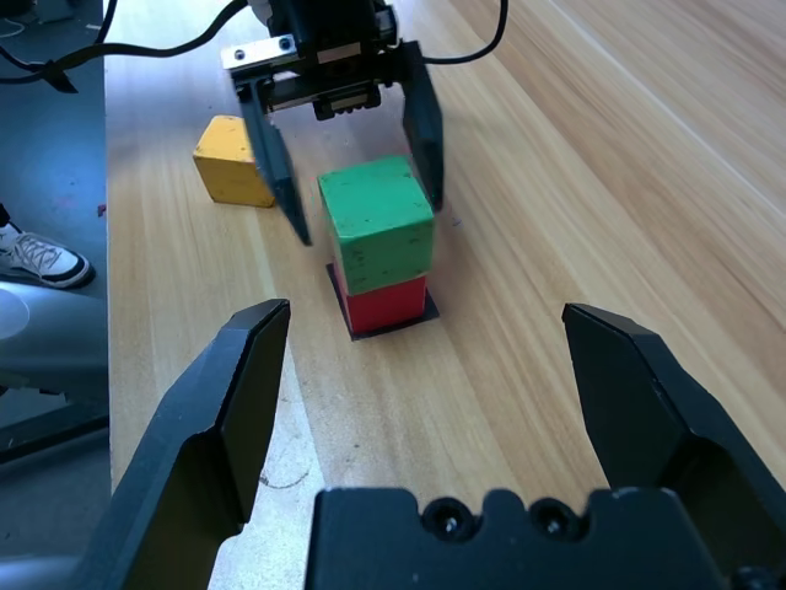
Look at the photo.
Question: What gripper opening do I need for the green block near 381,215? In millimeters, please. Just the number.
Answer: 41

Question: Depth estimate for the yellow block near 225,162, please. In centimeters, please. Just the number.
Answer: 28.2

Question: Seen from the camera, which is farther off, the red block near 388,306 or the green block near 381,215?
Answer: red block

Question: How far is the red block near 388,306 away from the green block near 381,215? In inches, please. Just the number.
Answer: 2.3

